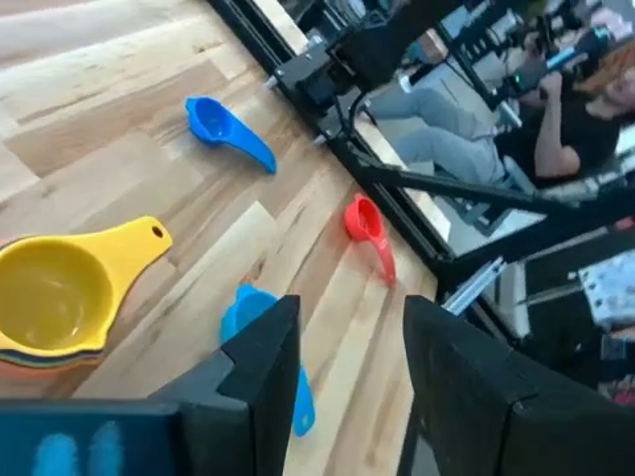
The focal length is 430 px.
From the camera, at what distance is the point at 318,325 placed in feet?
1.587

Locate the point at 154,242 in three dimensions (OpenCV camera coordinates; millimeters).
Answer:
(-122, 3, 320)

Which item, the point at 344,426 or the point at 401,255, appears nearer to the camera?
the point at 344,426

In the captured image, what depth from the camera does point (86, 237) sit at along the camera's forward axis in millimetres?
276

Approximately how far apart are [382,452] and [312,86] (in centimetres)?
48.3

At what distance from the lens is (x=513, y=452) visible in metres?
0.058

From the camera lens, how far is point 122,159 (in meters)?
0.394

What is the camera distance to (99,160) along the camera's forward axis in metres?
0.377

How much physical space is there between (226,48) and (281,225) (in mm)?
266

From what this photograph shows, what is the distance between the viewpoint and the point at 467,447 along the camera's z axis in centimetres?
7.2

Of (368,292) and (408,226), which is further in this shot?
(408,226)

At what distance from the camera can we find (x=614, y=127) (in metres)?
1.717

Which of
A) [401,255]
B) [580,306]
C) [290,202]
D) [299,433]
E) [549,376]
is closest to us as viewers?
[549,376]

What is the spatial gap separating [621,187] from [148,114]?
0.576m

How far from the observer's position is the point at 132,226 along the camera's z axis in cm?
31.0

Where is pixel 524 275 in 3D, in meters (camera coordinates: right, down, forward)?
(1.732, 0.315, 3.566)

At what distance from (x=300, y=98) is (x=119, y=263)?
41.8 cm
